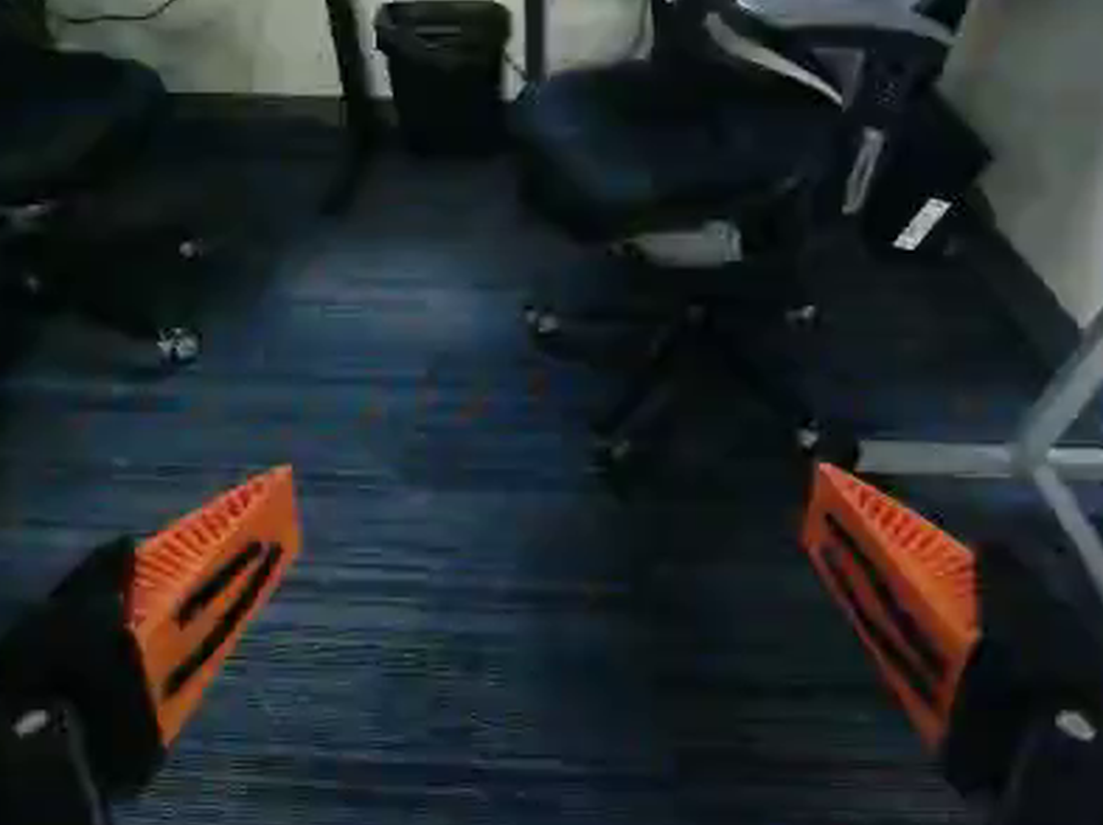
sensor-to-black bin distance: 1.89 meters
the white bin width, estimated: not in this picture
